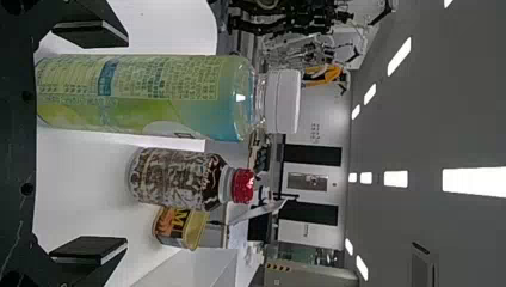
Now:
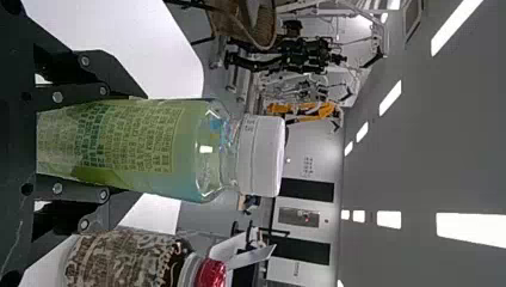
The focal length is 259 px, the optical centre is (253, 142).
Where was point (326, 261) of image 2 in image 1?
[334, 222]
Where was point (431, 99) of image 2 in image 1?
[441, 55]
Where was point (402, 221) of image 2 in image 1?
[409, 180]
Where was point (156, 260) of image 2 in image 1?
[201, 166]
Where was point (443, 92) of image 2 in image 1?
[454, 47]
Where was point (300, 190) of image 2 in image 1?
[307, 156]
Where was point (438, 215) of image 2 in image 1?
[444, 172]
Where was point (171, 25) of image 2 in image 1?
out of view
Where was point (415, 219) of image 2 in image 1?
[422, 177]
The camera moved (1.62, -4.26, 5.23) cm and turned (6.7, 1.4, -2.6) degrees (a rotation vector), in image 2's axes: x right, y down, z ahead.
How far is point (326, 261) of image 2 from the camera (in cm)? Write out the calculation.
Match in image 1: (334, 222)
Lens distortion: small
With the camera's turn undone = (334, 222) rotated by (-6.7, -1.4, 2.6) degrees = (326, 260)
Disparity in y = 260 − 261 = -1 px, too small to triangulate
Depth by eye ≈ 723.9 cm
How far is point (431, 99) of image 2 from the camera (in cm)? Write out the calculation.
Match in image 1: (441, 55)
Lens distortion: small
With the camera's turn undone = (441, 55) rotated by (-6.7, -1.4, 2.6) degrees = (429, 97)
Disparity in x = 429 − 431 = -2 px, too small to triangulate
Depth by eye ≈ 355.4 cm
